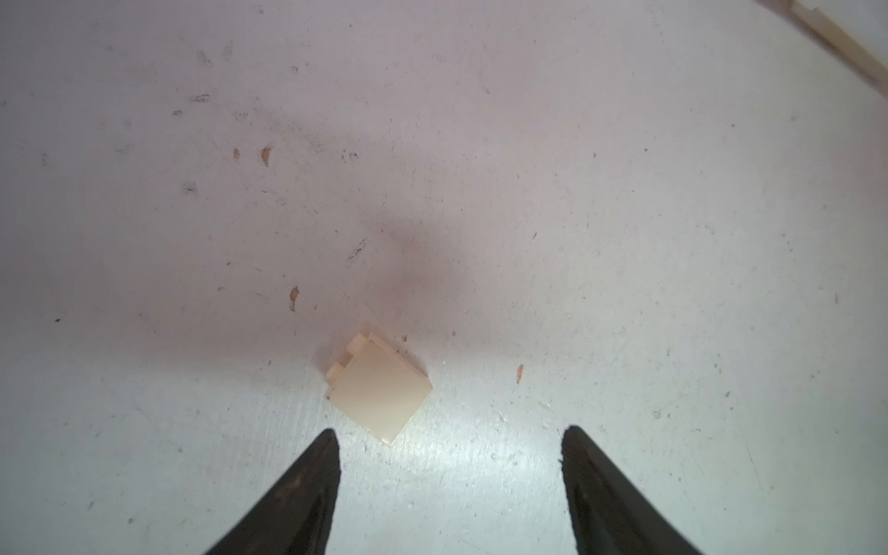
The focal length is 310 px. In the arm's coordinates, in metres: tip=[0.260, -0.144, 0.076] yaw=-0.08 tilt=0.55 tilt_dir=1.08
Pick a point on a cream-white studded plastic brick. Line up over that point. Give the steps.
Cream-white studded plastic brick: pixel (377, 390)
Where the gripper would land: (416, 385)
Error right in the image ≈ -0.019 m
Error up in the image ≈ 0.000 m
Image right, in the arm's axes = (cos(yaw), sin(yaw)) = (cos(-0.08), sin(-0.08)) = (0.997, -0.080)
Image up, in the arm's axes = (-sin(yaw), cos(yaw)) = (0.080, 0.997)
Move = error right · image right + error up · image up = -0.019 · (0.997, -0.080) + 0.000 · (0.080, 0.997) = (-0.019, 0.002) m
New position = tip + move = (0.260, -0.144) + (-0.019, 0.002) = (0.241, -0.142) m
Distance to move = √((-0.019)² + 0.002²) = 0.019 m
Already lined up (within 0.02 m)? 0.019 < 0.02, so yes
